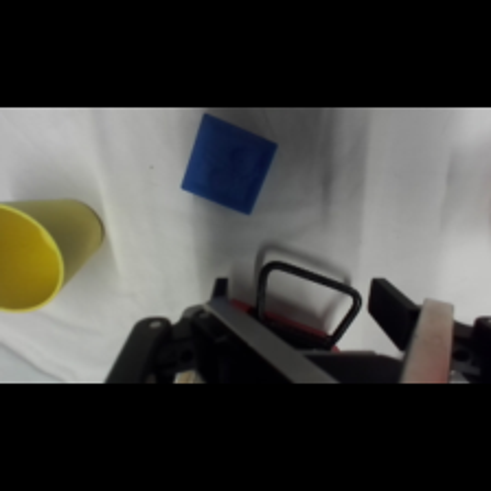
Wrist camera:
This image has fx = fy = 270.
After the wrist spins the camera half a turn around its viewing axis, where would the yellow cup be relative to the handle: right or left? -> right
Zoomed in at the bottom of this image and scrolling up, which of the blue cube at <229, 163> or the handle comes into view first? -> the handle
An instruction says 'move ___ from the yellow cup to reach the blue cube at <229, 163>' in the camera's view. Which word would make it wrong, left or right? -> left
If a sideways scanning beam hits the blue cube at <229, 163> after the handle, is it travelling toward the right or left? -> left
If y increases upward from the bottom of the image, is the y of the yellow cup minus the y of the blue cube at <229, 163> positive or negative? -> negative
